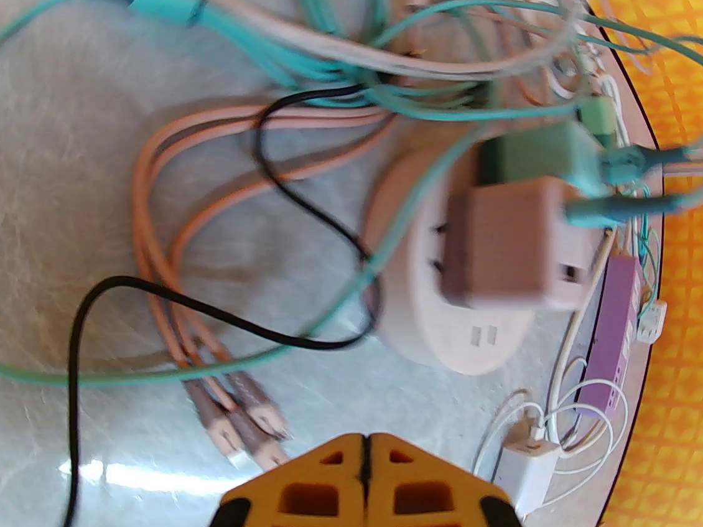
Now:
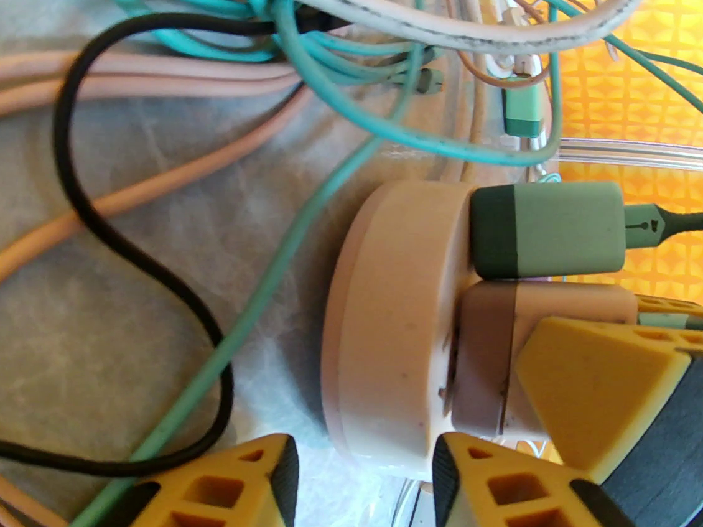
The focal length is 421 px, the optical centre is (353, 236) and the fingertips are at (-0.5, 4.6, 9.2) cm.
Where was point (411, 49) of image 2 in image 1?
[466, 85]
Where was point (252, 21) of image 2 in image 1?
[355, 84]
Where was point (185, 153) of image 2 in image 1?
[323, 155]
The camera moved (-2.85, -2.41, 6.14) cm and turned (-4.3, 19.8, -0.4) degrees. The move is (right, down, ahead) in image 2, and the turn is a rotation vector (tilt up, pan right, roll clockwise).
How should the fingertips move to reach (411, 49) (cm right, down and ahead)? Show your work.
Match in image 1: (466, 85)
Lens distortion: too large to triangulate
Estimated depth ≈ 13.9 cm
Right of the camera ≈ 2.1 cm
Down from the camera ≈ -6.7 cm
From the fingertips = (right, down, depth) - fingertips = (2.1, -6.7, 13.9) - (-0.5, 4.6, 9.2) = (2.6, -11.3, 4.7) cm
Would closing now pinch that exact spot? no
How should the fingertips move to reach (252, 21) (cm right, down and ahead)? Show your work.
Match in image 1: (355, 84)
Lens distortion: too large to triangulate
Estimated depth ≈ 7.6 cm
Right of the camera ≈ -2.1 cm
Down from the camera ≈ -4.4 cm
From the fingertips = (right, down, depth) - fingertips = (-2.1, -4.4, 7.6) - (-0.5, 4.6, 9.2) = (-1.6, -9.0, -1.6) cm
Would closing now pinch that exact spot? no
